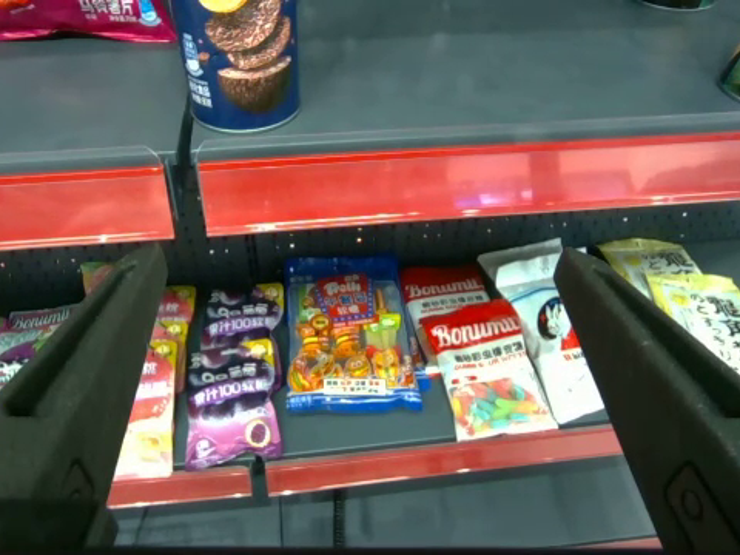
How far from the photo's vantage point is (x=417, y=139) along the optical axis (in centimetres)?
28.1

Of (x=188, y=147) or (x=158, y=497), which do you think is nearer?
(x=188, y=147)

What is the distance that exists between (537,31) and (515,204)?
7.26 inches

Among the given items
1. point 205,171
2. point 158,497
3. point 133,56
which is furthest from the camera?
point 158,497

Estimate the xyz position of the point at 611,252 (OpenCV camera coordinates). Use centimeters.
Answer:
(37.0, -3.9, 81.7)

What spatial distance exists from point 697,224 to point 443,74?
0.710 meters

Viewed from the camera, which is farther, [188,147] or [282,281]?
[282,281]

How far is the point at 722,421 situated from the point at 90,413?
101 millimetres

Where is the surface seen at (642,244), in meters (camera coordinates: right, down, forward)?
(0.428, -0.052, 0.840)

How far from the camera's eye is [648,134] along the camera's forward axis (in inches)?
11.74

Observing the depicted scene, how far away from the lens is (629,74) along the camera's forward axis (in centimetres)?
35.7

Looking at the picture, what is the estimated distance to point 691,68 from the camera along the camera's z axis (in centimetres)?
37.0

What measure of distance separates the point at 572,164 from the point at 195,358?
0.519 metres

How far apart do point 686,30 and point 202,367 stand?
597 millimetres

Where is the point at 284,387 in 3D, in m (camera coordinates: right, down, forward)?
(-0.108, 0.139, 0.630)

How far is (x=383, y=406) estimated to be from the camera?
1.994 feet

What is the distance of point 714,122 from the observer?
0.312 metres

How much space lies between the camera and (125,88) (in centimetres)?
31.6

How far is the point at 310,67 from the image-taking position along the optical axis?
340mm

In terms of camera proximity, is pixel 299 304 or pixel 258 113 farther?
pixel 299 304

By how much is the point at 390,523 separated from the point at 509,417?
26.8 centimetres

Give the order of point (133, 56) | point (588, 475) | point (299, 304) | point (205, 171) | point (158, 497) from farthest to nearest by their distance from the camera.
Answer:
point (588, 475) > point (299, 304) > point (158, 497) > point (133, 56) > point (205, 171)

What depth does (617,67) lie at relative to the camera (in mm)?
364
